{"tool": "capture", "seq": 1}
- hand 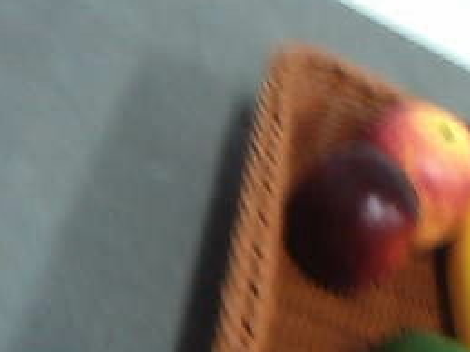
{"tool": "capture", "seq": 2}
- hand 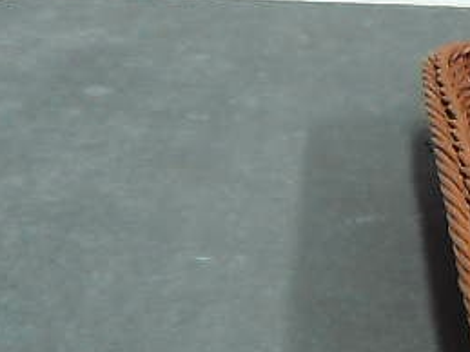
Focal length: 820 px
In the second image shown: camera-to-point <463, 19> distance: 26.2 inches
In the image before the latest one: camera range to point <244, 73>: 21.0 inches
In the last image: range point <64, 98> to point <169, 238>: 6.9 inches
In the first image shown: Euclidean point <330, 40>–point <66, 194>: 12.9 inches
